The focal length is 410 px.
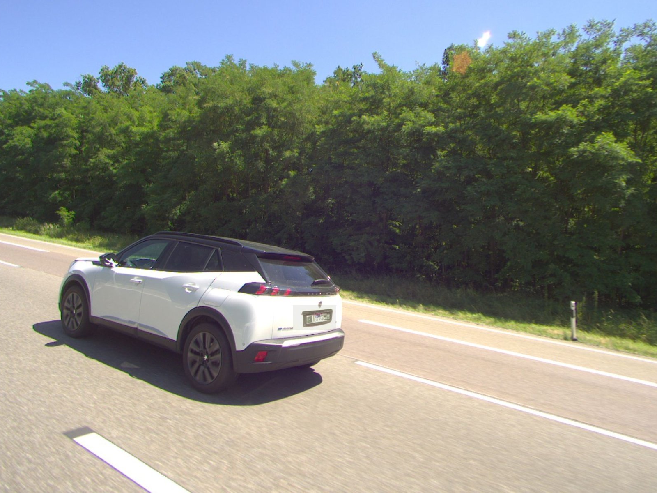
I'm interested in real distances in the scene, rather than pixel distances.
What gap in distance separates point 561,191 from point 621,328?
7.04m

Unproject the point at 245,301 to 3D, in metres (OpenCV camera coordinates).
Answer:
(-0.78, 0.50, 3.84)

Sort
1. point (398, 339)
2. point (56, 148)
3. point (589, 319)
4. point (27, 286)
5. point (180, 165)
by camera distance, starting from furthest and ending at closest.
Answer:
point (56, 148) > point (180, 165) > point (589, 319) > point (27, 286) > point (398, 339)

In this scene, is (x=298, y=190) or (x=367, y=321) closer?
(x=367, y=321)

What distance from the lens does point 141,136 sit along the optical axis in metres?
38.8

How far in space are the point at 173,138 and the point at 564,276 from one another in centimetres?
2733

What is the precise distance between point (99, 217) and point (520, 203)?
38.9 meters

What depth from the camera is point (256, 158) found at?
89.2ft

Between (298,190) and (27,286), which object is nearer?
(27,286)

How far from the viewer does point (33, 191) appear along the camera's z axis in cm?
4786

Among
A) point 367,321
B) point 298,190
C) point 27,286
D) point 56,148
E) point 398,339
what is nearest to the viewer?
point 367,321

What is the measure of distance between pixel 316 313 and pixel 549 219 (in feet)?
58.6

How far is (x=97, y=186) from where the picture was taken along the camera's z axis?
3961 centimetres

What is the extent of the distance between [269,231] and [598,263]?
18208 mm

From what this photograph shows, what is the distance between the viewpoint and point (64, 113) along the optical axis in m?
42.6

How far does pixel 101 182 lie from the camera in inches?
1535

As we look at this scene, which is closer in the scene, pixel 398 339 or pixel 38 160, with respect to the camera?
pixel 398 339

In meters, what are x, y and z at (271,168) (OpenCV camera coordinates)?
(-3.83, -5.03, 27.51)

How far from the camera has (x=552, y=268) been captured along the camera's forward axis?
1745 cm

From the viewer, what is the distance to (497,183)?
1753cm

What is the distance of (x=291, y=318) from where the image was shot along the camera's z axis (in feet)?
11.6

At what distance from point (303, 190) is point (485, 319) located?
13998mm

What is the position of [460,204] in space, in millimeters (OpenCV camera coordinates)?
(6558, -2002, 19977)
